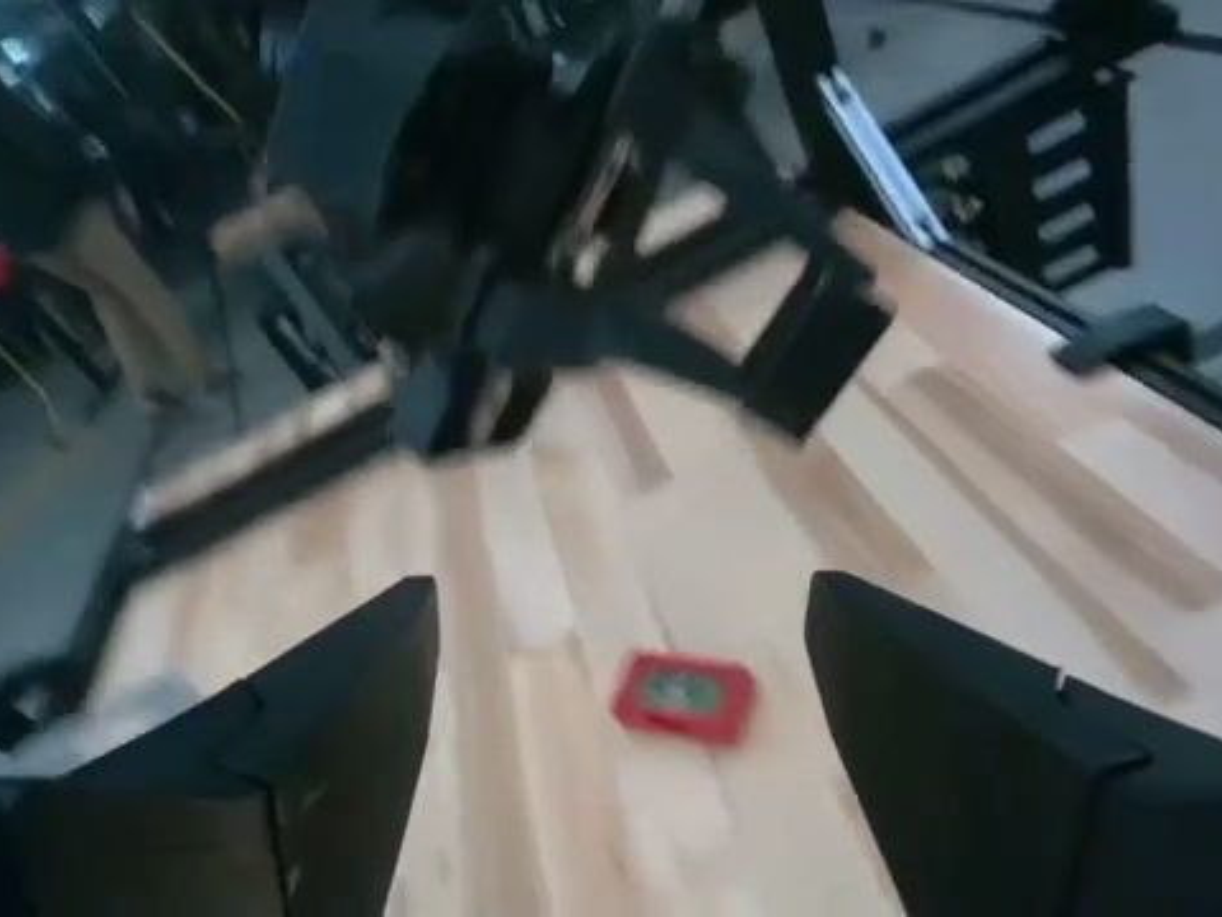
What does the red clock at (686, 696) measure across in cm?
Maybe 3.7 centimetres.
How much distance separates the camera from the red clock at (686, 696) in cm?
39.1 centimetres from the camera.
